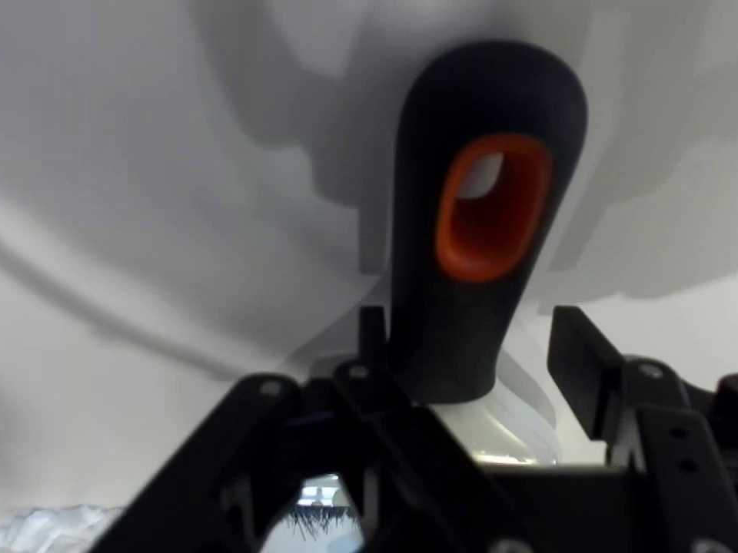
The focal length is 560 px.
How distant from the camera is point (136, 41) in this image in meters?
0.105

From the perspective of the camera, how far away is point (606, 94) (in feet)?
0.387

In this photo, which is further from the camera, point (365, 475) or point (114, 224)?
point (114, 224)

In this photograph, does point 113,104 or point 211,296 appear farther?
point 211,296

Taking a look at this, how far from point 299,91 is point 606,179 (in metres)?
0.077

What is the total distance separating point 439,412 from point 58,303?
0.400 feet

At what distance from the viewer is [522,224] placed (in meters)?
0.121

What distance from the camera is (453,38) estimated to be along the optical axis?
0.353 feet

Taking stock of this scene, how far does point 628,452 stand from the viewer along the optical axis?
10.5 cm

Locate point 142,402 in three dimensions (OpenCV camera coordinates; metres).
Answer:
(-0.094, 0.052, 0.233)

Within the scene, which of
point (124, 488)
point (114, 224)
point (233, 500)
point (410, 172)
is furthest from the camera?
point (124, 488)

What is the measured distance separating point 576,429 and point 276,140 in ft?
0.663

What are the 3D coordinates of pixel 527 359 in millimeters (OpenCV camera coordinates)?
(59, 31, 210)

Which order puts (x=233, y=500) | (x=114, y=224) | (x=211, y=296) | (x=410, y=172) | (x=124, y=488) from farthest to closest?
(x=124, y=488) → (x=211, y=296) → (x=114, y=224) → (x=410, y=172) → (x=233, y=500)

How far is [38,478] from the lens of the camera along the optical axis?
12.00 inches

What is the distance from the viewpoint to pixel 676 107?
0.397ft

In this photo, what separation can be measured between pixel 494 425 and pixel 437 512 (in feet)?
0.349

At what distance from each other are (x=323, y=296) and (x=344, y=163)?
0.055 metres

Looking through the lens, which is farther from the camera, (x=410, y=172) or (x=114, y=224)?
(x=114, y=224)

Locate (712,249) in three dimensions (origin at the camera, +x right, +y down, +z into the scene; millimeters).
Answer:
(98, -8, 161)

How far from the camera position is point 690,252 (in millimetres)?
162

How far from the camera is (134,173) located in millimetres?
133

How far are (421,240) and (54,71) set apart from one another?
8.1cm
